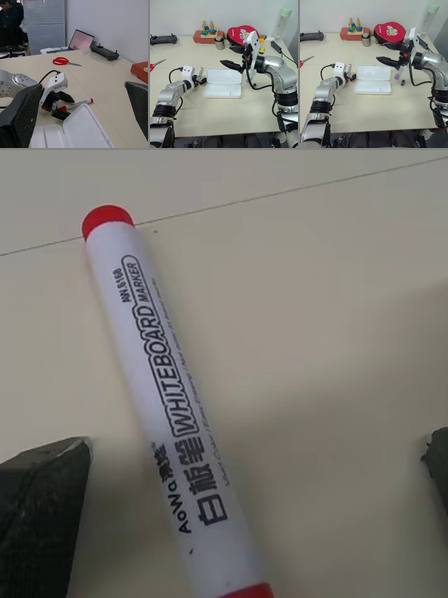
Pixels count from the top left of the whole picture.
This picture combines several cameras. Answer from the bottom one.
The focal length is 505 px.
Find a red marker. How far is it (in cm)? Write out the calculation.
Pixel: (179, 483)
Endpoints: (159, 474), (219, 453)
Size in the image = √((219 − 159)² + (474 − 453)²) = 64 px
True size ≈ 1.2 cm
Depth = focal length × true size / size in the image = 505 × 1.2 / 64 = 9.5 cm
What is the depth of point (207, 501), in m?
0.090
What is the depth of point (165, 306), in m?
0.123
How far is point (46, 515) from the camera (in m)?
0.077
